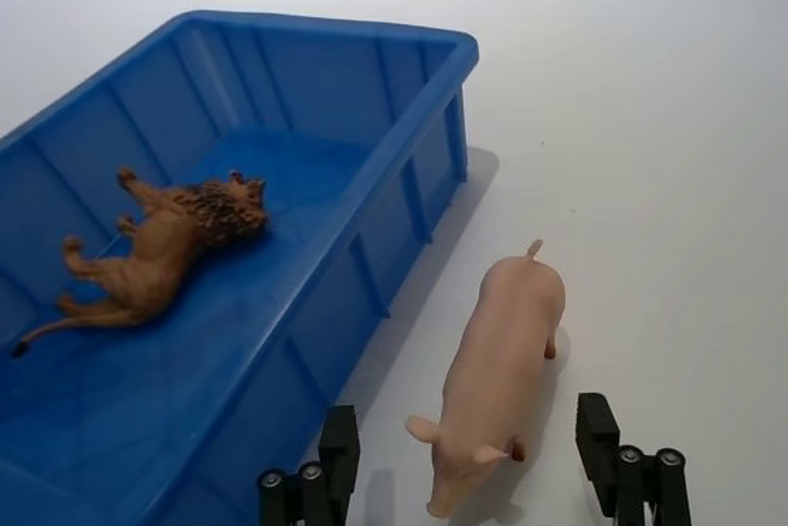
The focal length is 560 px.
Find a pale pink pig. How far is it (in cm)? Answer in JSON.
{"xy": [499, 350], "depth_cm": 17.7}
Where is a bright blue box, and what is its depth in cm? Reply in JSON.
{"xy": [421, 187], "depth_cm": 24.3}
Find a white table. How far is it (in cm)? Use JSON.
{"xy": [737, 189], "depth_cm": 27.9}
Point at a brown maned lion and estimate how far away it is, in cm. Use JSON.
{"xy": [167, 237], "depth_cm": 25.9}
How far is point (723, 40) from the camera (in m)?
0.36
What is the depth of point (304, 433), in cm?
20.3
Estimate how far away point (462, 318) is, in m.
0.24
